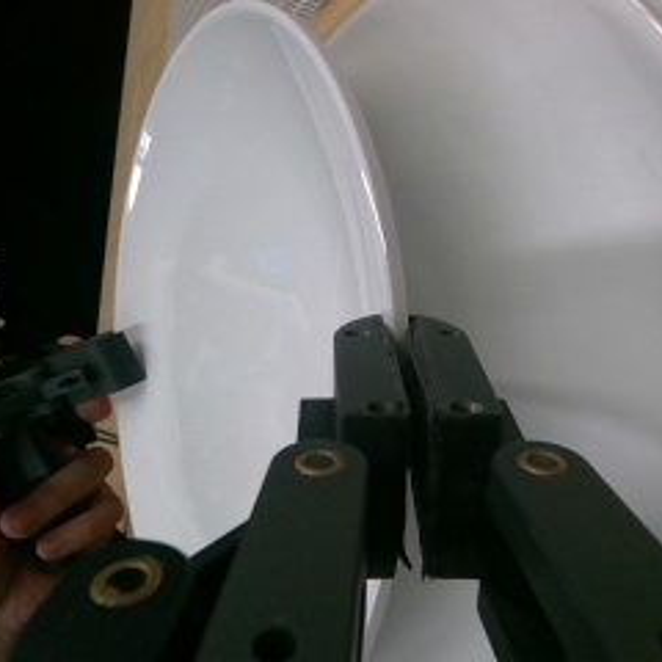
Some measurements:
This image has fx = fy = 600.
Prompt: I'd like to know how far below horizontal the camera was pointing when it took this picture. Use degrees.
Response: 33

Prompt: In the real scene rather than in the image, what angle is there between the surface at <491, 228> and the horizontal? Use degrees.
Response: 0

